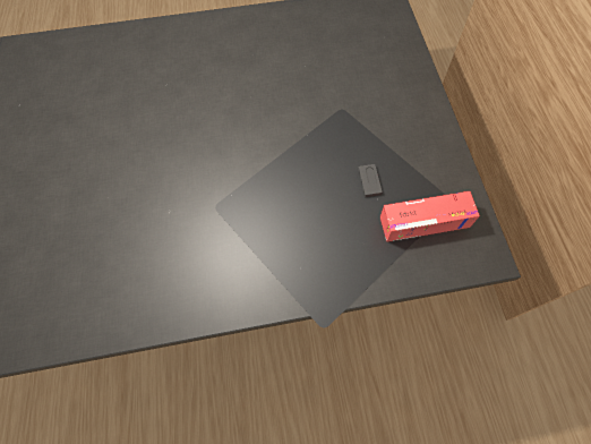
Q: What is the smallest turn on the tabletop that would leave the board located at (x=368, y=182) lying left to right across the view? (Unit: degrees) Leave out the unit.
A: 82
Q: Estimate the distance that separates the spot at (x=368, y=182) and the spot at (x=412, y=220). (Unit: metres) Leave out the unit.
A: 0.144
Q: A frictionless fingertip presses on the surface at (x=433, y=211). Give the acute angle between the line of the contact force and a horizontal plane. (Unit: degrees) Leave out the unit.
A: 90
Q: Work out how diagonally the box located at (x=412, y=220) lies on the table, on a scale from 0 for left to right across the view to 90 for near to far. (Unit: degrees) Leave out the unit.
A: 9
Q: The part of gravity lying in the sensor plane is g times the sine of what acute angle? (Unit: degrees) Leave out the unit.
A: 23
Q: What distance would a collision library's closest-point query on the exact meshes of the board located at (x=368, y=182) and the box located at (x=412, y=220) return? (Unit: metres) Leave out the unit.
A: 0.051
